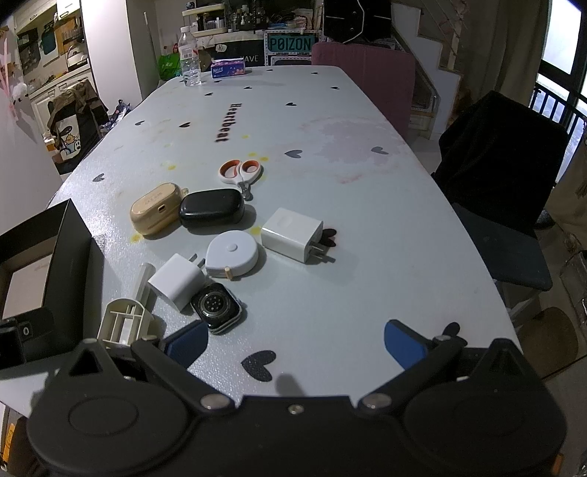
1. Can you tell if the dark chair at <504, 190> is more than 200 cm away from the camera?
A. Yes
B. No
B
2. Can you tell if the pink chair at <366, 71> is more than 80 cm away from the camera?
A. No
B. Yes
B
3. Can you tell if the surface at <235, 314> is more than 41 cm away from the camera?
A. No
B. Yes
A
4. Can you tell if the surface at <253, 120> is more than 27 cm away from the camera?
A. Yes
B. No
A
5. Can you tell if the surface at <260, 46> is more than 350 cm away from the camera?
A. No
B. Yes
A
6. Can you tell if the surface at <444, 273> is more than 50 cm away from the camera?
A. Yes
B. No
B
